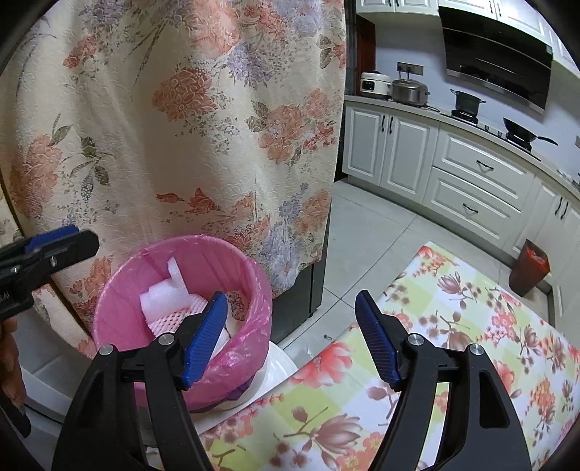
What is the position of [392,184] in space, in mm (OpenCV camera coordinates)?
(774, -424, 1566)

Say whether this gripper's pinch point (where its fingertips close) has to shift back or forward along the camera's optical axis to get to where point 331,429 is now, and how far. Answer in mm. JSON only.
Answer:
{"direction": "forward", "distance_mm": 43}

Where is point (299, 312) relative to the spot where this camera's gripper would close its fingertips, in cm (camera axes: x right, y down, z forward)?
(3.0, 24.1, 69.4)

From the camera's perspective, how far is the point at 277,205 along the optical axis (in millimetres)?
435

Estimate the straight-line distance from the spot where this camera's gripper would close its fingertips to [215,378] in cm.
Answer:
11.3

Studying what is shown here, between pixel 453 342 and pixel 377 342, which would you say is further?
pixel 453 342

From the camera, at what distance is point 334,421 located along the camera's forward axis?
179mm

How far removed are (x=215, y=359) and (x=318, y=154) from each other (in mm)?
422

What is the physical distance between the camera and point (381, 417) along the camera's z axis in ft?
0.57

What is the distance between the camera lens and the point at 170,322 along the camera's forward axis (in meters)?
0.29

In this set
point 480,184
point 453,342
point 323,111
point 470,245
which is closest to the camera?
point 453,342

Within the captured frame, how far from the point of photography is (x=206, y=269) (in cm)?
34.4

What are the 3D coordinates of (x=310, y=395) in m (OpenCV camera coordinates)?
(0.021, 0.175, 0.206)

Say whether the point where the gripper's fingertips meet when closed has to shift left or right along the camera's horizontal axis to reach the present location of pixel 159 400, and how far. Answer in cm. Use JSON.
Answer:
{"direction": "left", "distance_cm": 3.9}

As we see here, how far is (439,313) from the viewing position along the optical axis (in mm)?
272

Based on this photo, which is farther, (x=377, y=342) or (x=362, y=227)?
(x=362, y=227)

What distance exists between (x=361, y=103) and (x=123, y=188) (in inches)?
66.24

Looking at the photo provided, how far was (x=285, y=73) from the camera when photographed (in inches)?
11.64

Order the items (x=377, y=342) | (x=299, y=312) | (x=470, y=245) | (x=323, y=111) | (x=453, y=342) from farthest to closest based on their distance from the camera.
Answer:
1. (x=470, y=245)
2. (x=299, y=312)
3. (x=323, y=111)
4. (x=453, y=342)
5. (x=377, y=342)

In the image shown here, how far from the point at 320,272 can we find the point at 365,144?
1.26 meters

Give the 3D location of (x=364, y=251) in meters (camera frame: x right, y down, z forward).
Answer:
(0.425, 0.072, 1.250)

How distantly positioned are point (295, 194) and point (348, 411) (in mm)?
396

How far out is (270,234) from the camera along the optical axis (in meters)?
0.42

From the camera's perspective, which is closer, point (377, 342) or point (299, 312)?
point (377, 342)

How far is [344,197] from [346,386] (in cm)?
164.8

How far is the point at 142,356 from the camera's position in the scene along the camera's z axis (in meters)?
0.06
